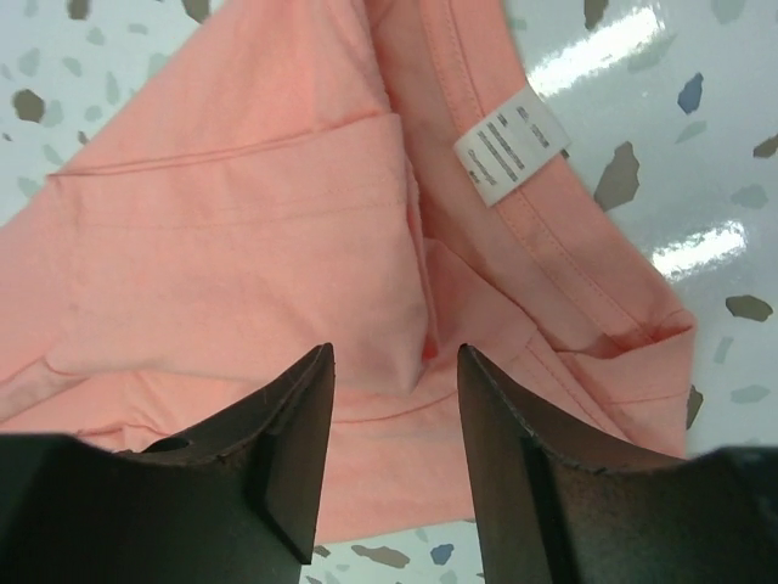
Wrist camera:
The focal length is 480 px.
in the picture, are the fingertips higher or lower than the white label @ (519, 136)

The fingertips are lower in the picture.

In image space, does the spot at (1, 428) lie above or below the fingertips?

In the picture, the spot at (1, 428) is below the fingertips.

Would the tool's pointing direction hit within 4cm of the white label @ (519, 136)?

Nope

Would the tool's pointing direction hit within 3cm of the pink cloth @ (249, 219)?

Nope

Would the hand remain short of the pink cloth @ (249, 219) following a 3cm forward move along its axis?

Yep

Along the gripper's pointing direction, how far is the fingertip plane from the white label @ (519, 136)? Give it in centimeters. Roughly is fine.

Along the gripper's pointing direction, the white label @ (519, 136) lies ahead of the fingertips by 7cm.

